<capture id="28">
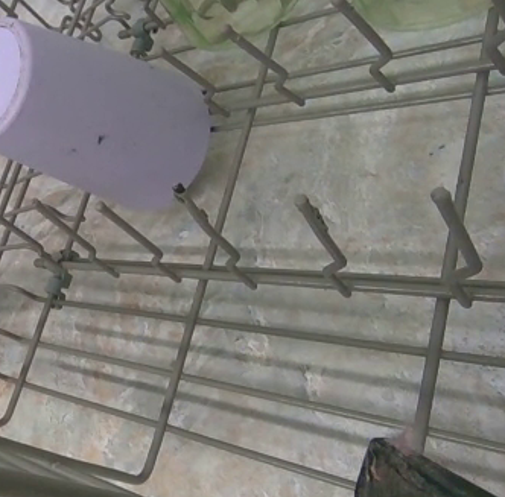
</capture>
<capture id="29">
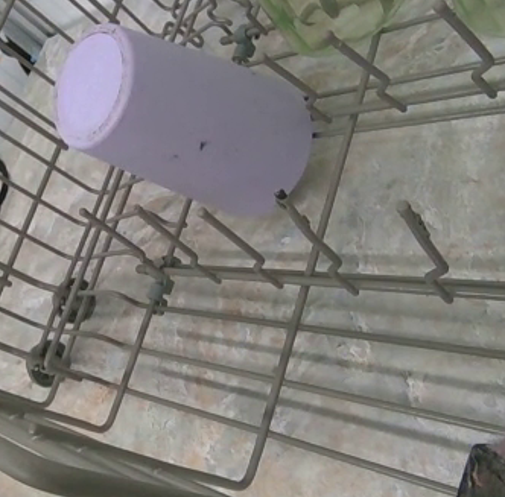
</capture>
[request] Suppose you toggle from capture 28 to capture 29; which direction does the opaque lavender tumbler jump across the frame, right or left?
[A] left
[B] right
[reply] B
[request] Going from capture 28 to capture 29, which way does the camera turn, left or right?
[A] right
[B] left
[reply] B
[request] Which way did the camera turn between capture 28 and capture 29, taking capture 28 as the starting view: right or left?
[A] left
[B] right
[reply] A
